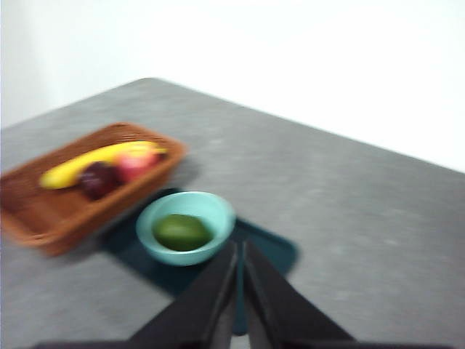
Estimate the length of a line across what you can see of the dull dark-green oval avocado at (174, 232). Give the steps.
Real span: about 8.0 cm
Edge pixels: (152, 232), (211, 232)
Apparent span = 211 - 152 = 59 px
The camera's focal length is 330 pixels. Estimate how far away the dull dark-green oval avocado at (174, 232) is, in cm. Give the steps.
Depth = focal length * real span / apparent span = 330 * 8.0 / 59 = 44.7 cm
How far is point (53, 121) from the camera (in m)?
0.789
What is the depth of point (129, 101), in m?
0.892
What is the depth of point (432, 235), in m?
0.520
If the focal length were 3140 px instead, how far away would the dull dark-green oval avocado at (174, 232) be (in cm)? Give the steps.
Depth = focal length * real span / apparent span = 3140 * 8.0 / 59 = 425.8 cm
